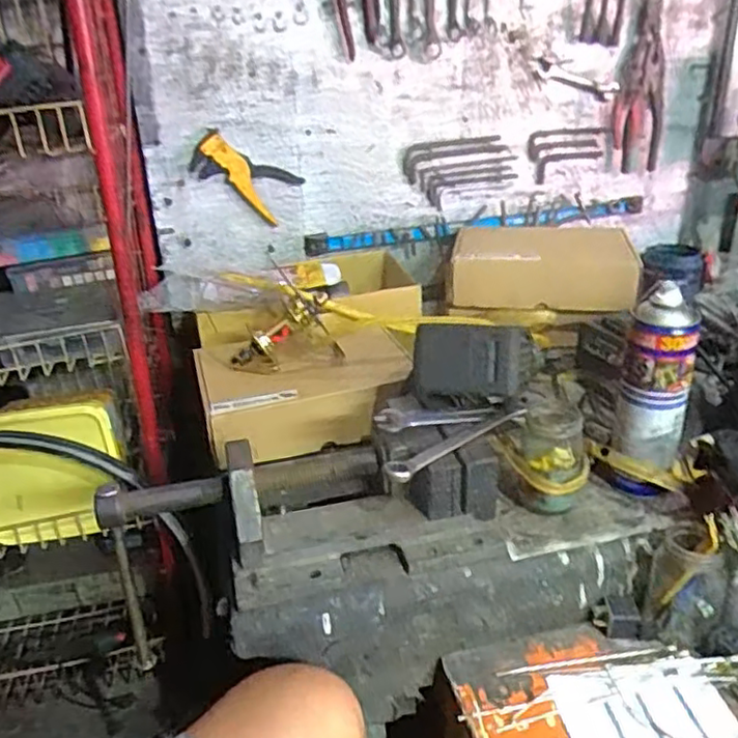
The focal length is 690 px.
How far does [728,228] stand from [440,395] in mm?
998

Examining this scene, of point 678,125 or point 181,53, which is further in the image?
point 678,125

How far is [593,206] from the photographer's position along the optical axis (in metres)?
1.267

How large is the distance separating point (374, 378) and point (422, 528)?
0.247m

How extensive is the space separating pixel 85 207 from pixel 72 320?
0.257 meters

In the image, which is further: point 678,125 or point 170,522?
point 678,125

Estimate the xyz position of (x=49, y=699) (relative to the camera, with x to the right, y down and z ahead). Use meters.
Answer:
(-0.539, 0.557, 1.161)

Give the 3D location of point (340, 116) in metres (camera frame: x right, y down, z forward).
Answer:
(-0.045, -0.403, 1.098)

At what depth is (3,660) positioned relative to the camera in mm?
1192

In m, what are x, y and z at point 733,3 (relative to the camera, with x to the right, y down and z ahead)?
(0.628, -0.630, 1.187)

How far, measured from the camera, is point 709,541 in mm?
619

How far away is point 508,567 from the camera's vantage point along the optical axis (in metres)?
0.653

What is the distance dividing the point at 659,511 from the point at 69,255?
0.814 meters

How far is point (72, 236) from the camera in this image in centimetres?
97.1

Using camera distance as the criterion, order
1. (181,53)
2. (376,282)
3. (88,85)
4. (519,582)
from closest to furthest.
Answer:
(519,582), (88,85), (181,53), (376,282)

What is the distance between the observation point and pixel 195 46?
3.320 ft

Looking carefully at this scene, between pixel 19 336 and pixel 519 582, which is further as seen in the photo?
pixel 19 336

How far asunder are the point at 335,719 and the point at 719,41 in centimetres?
127.2

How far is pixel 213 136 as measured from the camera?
103.0cm

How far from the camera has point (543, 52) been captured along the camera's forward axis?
3.709ft

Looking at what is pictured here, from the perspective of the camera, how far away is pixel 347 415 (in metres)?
0.821

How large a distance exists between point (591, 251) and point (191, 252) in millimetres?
636

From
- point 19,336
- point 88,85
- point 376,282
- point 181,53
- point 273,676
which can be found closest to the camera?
point 273,676
